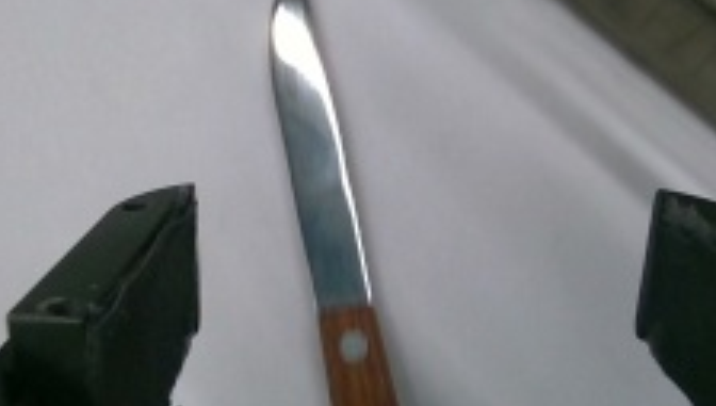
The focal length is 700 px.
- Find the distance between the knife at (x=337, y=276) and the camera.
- 16.1cm
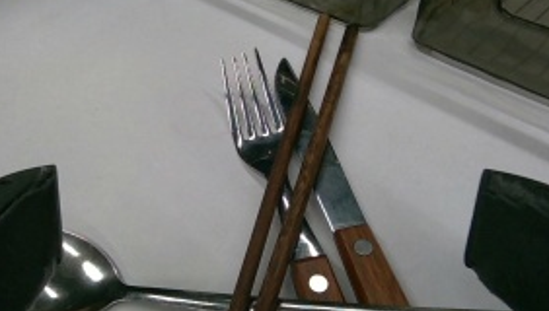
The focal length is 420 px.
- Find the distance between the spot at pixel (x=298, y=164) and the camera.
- 17.7cm
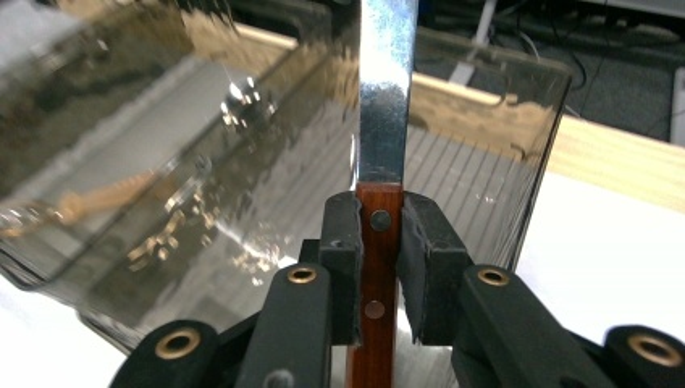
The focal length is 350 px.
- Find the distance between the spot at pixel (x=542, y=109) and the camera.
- 24.6cm
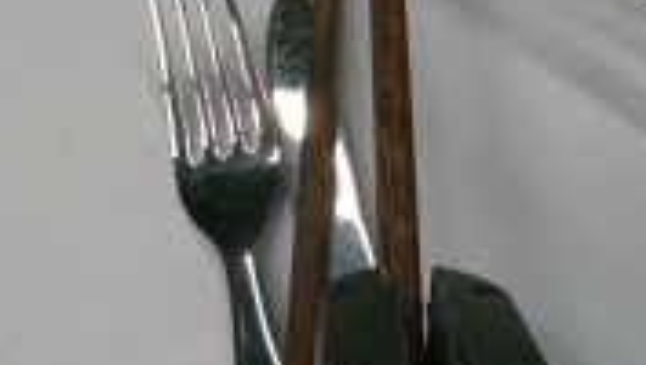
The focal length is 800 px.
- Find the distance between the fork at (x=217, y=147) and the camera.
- 17.9cm
